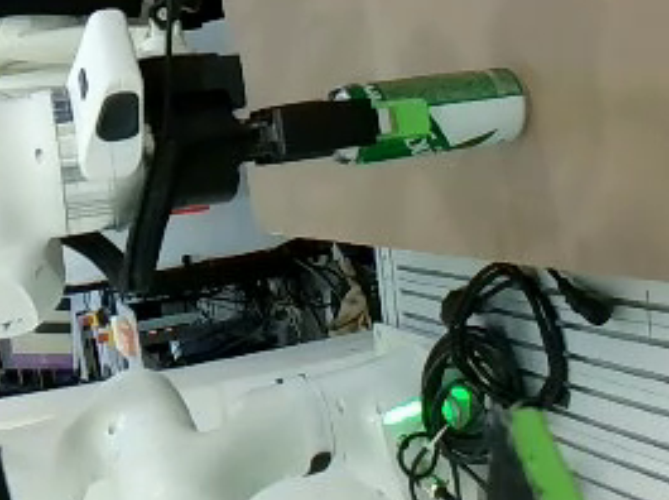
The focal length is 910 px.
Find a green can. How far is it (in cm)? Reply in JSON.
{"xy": [440, 112], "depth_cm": 57.1}
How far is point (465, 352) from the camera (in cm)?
93.7
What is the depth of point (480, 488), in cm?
95.1
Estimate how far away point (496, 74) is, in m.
0.602
